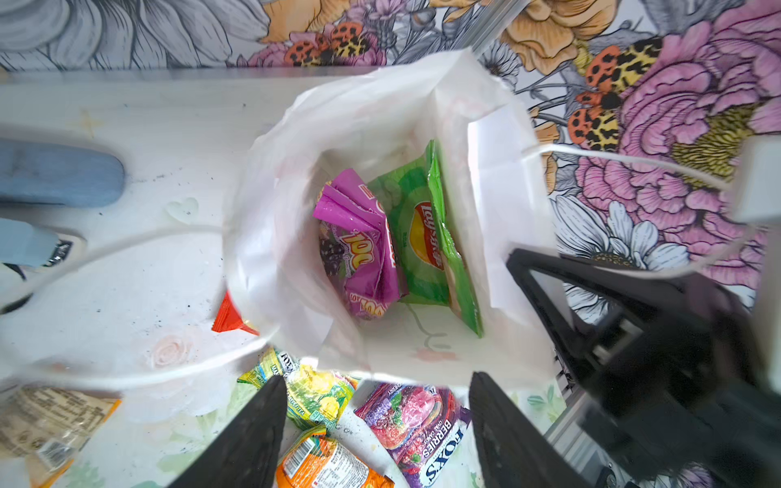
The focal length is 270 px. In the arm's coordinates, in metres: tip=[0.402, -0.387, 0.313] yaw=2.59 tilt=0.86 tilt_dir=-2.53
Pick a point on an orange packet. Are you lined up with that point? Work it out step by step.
Orange packet: at (329, 464)
Going straight down, the gripper lands at: (280, 344)
Offset right in the picture ≈ 0.063 m
Offset up in the picture ≈ -0.122 m
Picture right, in the arm's axes = (cos(yaw), sin(yaw)) = (cos(2.59), sin(2.59)) = (-0.852, 0.524)
Picture up, in the arm's axes = (-sin(yaw), cos(yaw)) = (-0.524, -0.852)
Move = offset right × picture right + offset up × picture up = 0.063 × (-0.852, 0.524) + (-0.122) × (-0.524, -0.852) = (0.010, 0.137) m
Goal = tip + move = (0.402, -0.387) + (0.010, 0.137) = (0.412, -0.250) m
Length of the move = √(0.010² + 0.137²) = 0.137 m
Lined up (within 0.02 m)? 0.137 ≥ 0.02, so no
